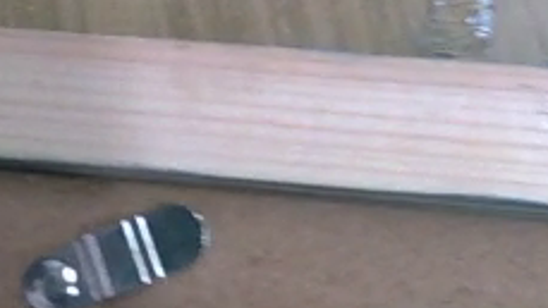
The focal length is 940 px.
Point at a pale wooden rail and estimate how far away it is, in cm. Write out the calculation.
Position in the image: (171, 103)
Edges: (211, 180), (221, 47)
Size in pixels = √((221 − 211)² + (180 − 47)²) = 133 px
Real size ≈ 1.5 cm
Distance = focal length × real size ÷ size in pixels = 940 × 1.5 ÷ 133 = 10.6 cm
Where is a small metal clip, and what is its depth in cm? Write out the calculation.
Position in the image: (111, 256)
Edges: (25, 294), (204, 226)
Size in pixels = √((204 − 25)² + (294 − 226)²) = 191 px
Real size ≈ 2.3 cm
Distance = focal length × real size ÷ size in pixels = 940 × 2.3 ÷ 191 = 11.3 cm
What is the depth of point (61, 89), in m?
0.105
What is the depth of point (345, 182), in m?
0.100
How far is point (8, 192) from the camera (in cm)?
11.4
